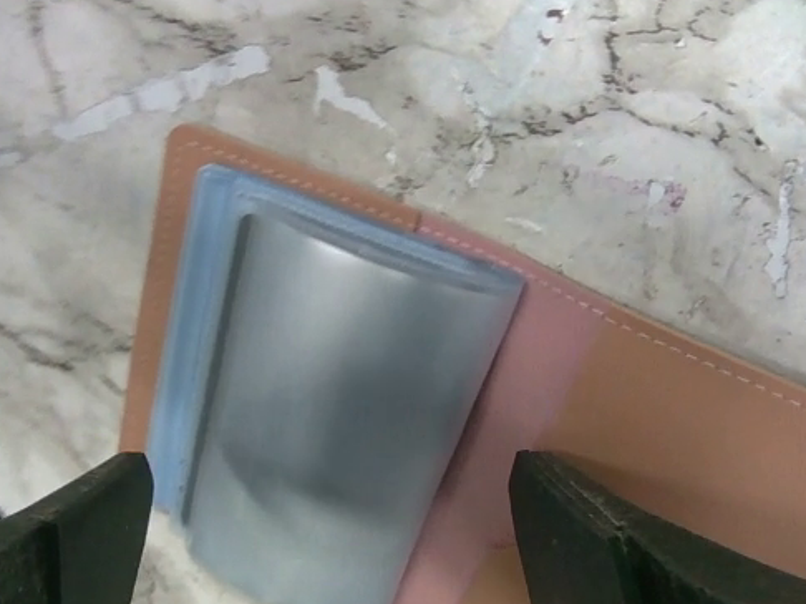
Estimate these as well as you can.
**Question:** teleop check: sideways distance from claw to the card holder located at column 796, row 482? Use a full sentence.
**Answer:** Taken left-right from the claw, the card holder located at column 796, row 482 is located 8.8 cm to the right.

